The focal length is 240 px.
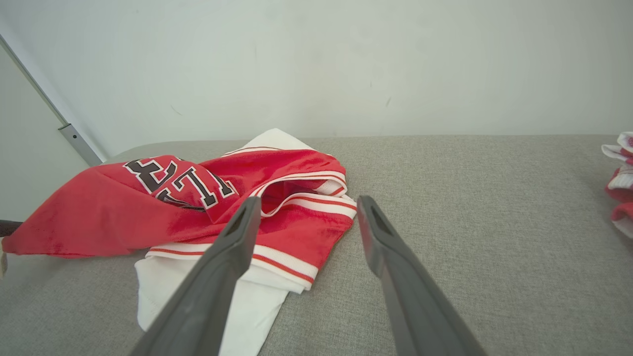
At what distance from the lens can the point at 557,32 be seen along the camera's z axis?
33.8 centimetres

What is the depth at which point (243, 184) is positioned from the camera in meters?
0.25

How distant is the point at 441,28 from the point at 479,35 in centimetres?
6.0

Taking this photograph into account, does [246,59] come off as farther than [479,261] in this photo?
Yes

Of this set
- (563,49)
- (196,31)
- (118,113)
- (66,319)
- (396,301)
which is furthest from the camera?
(118,113)

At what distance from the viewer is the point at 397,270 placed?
2.90 inches

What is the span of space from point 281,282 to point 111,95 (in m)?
0.86

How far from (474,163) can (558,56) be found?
10.91 inches

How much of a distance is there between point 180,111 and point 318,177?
60.2 cm

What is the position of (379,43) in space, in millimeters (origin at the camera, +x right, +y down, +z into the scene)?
(112, -236, 424)

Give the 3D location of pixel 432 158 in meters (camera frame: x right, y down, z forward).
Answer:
(0.139, -0.022, 0.288)

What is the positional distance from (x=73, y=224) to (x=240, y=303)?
20.8 cm

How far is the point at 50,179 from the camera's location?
78.2cm

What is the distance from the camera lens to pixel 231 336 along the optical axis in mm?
162

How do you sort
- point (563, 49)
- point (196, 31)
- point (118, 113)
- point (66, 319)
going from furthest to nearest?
point (118, 113), point (196, 31), point (563, 49), point (66, 319)

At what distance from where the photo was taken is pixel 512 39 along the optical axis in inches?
14.26

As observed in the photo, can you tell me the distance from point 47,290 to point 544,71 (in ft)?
2.37

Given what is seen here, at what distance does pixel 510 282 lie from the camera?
0.16 meters

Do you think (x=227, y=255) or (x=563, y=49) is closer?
(x=227, y=255)

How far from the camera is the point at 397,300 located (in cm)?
6.8

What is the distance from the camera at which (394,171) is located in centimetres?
27.8

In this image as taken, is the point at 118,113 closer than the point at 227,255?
No

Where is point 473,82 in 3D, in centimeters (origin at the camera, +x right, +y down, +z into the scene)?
(27.4, -16.6, 41.5)
